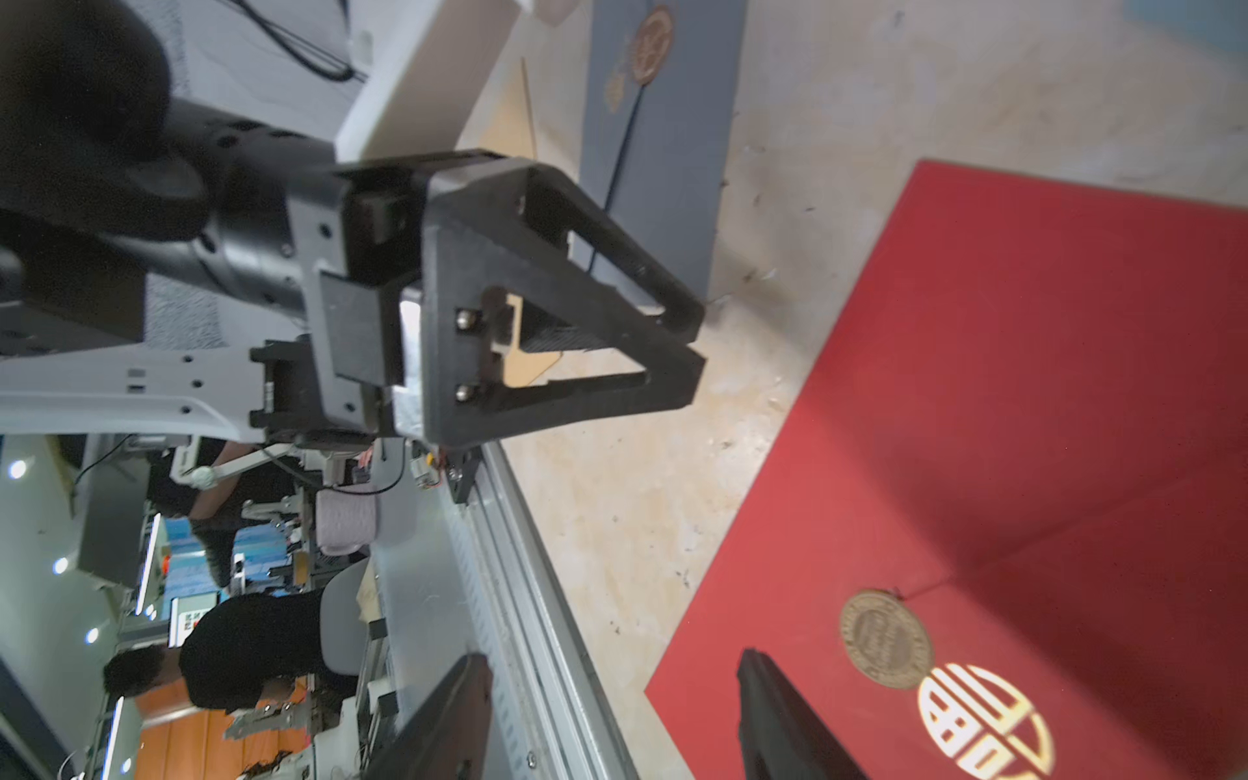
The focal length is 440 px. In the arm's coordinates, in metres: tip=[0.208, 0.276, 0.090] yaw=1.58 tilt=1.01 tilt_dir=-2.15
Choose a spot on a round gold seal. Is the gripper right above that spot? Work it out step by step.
Round gold seal: at (886, 640)
Spot straight below the gripper: (809, 587)
Gap right in the picture ≈ 0.023 m
Gap up in the picture ≈ -0.007 m
Picture right, in the arm's axes = (cos(yaw), sin(yaw)) = (cos(1.58), sin(1.58)) = (-0.009, 1.000)
Picture up, in the arm's axes = (-sin(yaw), cos(yaw)) = (-1.000, -0.009)
Move = gap right × picture right + gap up × picture up = 0.023 × (-0.009, 1.000) + (-0.007) × (-1.000, -0.009) = (0.007, 0.023) m
Target = tip + move = (0.208, 0.276) + (0.007, 0.023) = (0.215, 0.299) m
Length of the move = √(0.007² + 0.023²) = 0.024 m
Lined up (within 0.02 m)? 0.024 ≥ 0.02, so no
